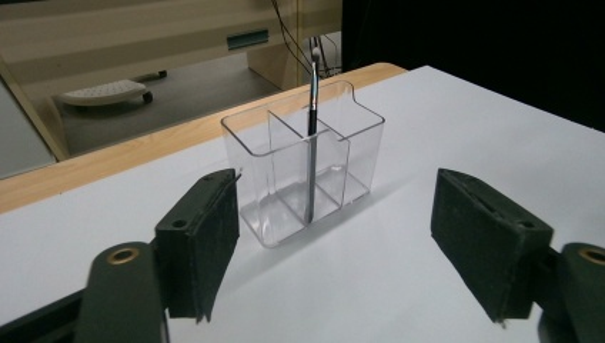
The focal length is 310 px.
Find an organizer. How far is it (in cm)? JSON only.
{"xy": [286, 195], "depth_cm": 24.0}
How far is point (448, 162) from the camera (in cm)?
36.0
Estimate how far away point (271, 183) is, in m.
0.224
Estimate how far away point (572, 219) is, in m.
0.292
